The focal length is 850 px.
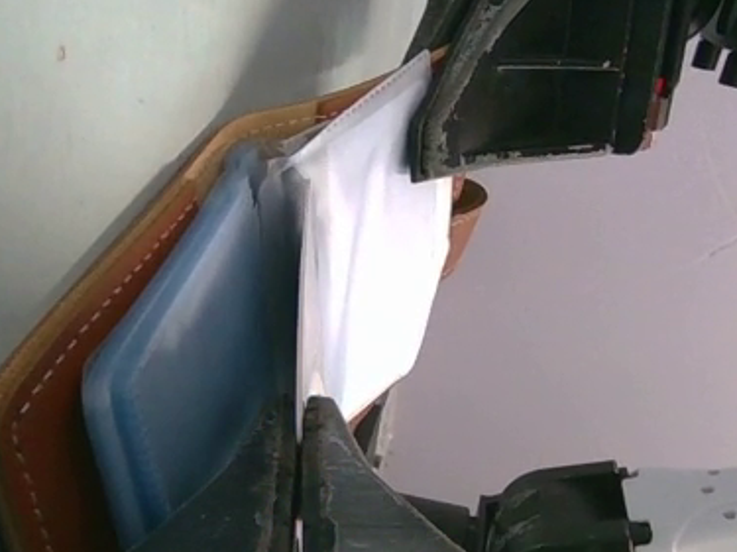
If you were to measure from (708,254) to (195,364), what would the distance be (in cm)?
62.6

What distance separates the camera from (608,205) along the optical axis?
0.67 meters

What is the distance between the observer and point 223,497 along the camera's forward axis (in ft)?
0.31

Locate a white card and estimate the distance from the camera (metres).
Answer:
(366, 252), 0.182 metres

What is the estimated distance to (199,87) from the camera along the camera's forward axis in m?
0.14

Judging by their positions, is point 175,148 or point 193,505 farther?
point 175,148

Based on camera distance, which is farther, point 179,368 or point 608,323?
point 608,323

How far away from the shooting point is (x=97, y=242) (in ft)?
0.35

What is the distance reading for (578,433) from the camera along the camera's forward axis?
29.05 inches

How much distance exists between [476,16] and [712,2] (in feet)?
0.46

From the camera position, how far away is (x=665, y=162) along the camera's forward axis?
657mm

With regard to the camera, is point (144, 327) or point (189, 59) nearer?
point (144, 327)

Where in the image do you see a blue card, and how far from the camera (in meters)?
[183, 360], 0.114 meters

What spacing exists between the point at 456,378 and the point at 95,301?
2.139ft

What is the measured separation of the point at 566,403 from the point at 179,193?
64.7cm

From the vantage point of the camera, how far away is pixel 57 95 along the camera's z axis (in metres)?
0.09

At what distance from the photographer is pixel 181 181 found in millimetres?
129

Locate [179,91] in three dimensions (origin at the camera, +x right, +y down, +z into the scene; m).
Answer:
(-0.029, -0.028, 0.128)

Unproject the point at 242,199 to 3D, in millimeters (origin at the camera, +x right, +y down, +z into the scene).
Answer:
(-21, -12, 138)
